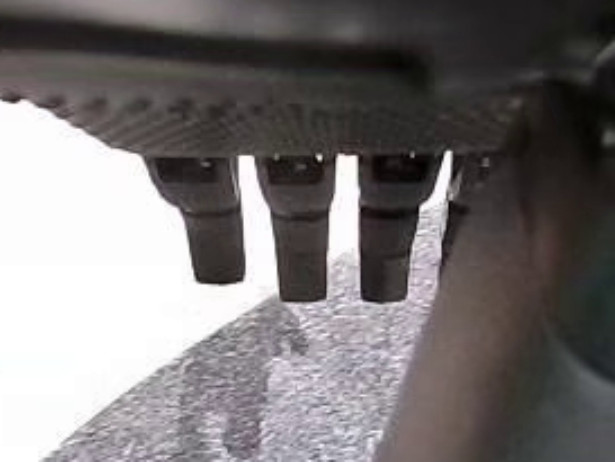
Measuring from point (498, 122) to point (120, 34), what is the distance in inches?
1.39

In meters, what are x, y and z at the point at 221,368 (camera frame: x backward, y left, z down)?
(-0.586, 0.073, 0.120)

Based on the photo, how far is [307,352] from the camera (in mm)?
603

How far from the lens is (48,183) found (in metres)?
0.622

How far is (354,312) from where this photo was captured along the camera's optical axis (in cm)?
62.3

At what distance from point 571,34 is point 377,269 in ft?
0.457

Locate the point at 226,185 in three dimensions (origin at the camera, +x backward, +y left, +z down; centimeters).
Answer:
(-13.1, 1.5, -0.8)

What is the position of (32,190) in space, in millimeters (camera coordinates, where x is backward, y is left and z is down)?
(-617, 239, -33)

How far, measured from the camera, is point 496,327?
6.1 centimetres

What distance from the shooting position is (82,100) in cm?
7.0

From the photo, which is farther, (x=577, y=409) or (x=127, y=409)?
(x=127, y=409)

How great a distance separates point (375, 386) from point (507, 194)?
1.837ft

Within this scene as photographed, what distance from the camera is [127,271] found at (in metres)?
0.604

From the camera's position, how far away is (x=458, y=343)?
6.6 cm

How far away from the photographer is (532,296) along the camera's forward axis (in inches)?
2.26

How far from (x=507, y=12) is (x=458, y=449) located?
0.038m

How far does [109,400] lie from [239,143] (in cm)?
52.8

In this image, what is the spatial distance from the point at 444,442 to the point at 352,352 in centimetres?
55.2

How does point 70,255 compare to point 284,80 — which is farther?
point 70,255

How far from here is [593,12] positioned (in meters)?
0.053
